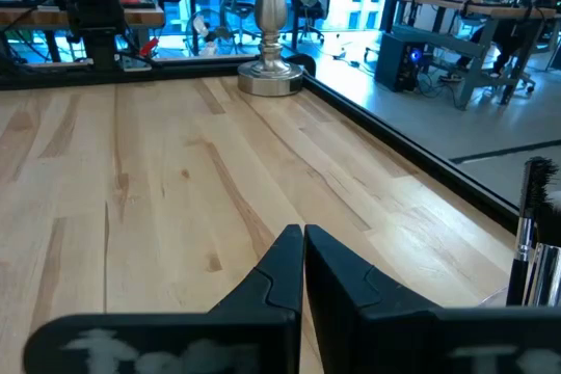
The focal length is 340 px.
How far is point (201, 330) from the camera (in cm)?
3.4
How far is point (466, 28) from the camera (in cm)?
308.8
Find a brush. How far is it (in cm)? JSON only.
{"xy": [540, 169], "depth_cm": 15.7}
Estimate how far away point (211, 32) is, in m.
3.626
